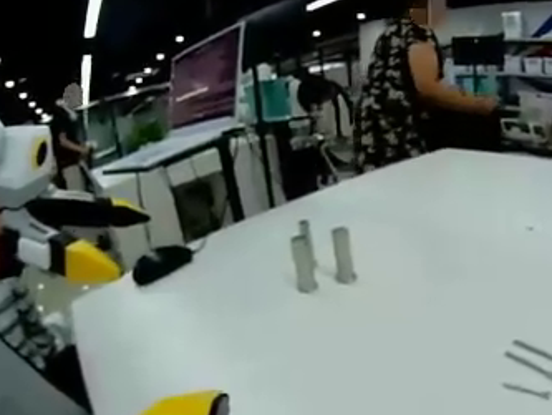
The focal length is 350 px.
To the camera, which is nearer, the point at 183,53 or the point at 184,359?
the point at 184,359

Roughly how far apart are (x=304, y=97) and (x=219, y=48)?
164.4 centimetres

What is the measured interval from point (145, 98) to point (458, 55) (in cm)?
451.4

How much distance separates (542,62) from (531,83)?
417 mm

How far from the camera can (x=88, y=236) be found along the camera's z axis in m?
3.320

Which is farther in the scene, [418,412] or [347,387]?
[347,387]

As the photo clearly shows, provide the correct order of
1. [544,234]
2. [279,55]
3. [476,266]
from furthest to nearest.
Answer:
[279,55] → [544,234] → [476,266]

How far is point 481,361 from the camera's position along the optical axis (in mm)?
229

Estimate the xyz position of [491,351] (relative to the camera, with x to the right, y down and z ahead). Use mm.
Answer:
(175, 121, 235)

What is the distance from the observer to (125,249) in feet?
7.042

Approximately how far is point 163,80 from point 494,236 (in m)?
5.816

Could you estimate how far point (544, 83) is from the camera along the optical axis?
388.7 centimetres

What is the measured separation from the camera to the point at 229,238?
2.088 feet

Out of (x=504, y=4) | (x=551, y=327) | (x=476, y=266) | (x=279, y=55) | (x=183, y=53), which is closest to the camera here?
(x=551, y=327)

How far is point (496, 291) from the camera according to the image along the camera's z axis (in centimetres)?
31.3

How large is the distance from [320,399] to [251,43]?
2.054 metres

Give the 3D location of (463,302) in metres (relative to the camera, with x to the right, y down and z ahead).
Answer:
(0.188, 0.097, 0.310)

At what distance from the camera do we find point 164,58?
17.382ft

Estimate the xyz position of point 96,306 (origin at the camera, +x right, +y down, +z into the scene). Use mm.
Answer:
(-286, 136, 477)

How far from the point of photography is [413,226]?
0.525 meters

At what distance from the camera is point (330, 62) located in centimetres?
630.2

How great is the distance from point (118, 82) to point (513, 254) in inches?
236.62

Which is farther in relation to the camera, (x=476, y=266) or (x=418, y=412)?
(x=476, y=266)
